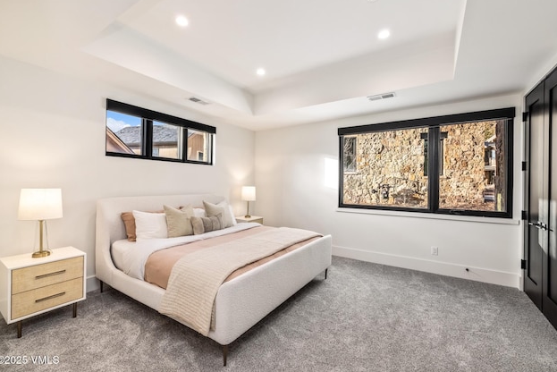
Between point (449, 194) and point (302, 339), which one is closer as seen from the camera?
point (302, 339)

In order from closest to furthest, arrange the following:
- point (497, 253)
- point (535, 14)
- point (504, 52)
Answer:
point (535, 14), point (504, 52), point (497, 253)

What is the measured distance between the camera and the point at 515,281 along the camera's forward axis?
122 inches

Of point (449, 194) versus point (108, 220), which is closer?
point (108, 220)

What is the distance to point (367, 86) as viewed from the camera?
10.5 ft

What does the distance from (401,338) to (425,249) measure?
198cm

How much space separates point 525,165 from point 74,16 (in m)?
4.66

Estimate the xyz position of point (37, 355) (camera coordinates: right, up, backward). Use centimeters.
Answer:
(-176, -124, -187)

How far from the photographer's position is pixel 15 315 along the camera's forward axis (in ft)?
6.72

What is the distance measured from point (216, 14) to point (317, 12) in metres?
0.92

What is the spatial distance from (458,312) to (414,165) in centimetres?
211

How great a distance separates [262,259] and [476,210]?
3.05m

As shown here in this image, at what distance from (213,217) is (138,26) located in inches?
88.9

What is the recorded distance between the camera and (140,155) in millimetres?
3501

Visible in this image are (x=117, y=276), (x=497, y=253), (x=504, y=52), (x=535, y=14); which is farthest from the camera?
(x=497, y=253)

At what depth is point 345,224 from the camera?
437cm

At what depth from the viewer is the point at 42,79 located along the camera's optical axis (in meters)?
2.64

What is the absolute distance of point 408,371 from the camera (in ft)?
5.63

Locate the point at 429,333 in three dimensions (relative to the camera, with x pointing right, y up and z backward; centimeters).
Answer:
(129, -126, -216)

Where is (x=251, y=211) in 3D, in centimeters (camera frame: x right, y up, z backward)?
(-57, -55, -543)

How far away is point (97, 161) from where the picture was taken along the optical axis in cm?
306

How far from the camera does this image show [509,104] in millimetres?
3152

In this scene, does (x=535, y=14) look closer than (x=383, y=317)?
Yes
